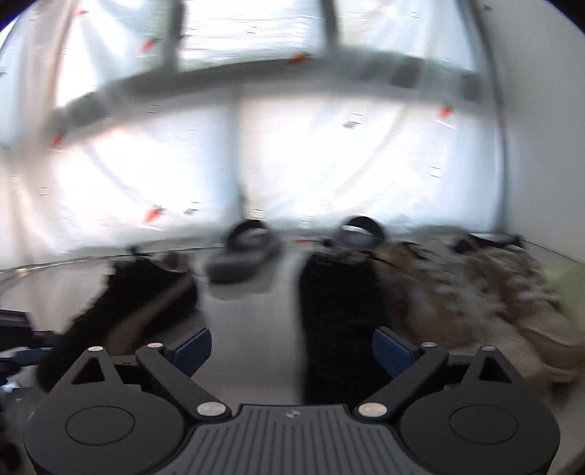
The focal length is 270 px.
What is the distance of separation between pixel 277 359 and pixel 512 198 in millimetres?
930

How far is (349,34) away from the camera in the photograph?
1.850 feet

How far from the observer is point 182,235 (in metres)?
0.755

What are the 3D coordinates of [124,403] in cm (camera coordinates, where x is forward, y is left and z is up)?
(5.2, 4.2, -3.4)

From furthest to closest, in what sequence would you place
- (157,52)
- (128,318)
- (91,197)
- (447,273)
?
(91,197) > (157,52) > (128,318) > (447,273)

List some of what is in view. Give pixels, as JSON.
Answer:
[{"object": "black suede shoe", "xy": [338, 314]}]

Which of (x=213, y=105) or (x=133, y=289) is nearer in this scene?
(x=133, y=289)

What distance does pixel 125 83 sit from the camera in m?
0.577

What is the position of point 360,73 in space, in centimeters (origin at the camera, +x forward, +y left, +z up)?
(60.2, -18.8, 53.1)

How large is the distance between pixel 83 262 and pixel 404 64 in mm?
1131

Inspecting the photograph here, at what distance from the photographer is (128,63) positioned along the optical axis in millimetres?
559

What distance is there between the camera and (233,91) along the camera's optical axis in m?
0.615

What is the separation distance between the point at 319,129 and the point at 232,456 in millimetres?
732

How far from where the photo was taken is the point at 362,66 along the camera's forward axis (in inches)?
23.43

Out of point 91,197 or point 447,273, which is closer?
point 447,273

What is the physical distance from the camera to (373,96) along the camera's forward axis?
24.64 inches

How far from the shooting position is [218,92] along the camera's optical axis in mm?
614

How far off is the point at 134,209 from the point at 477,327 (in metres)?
0.857
